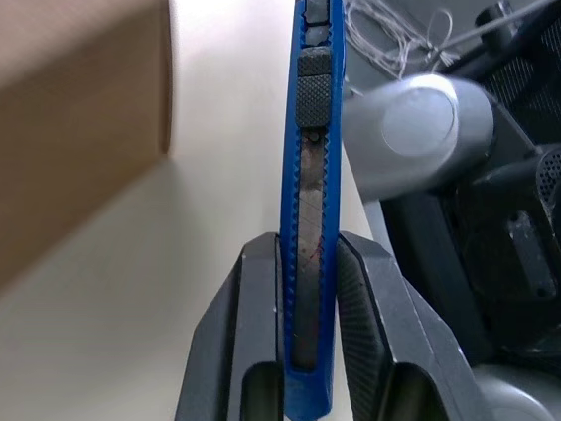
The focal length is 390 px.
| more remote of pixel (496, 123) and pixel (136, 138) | Pixel (496, 123) |
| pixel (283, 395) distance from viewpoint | 6.3 centimeters |
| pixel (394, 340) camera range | 6.1 centimeters |
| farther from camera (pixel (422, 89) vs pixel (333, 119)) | Pixel (422, 89) |
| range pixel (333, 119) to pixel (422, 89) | 24.5 centimeters |
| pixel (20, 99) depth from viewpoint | 6.4 centimeters |
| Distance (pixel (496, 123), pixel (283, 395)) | 31.4 centimeters |
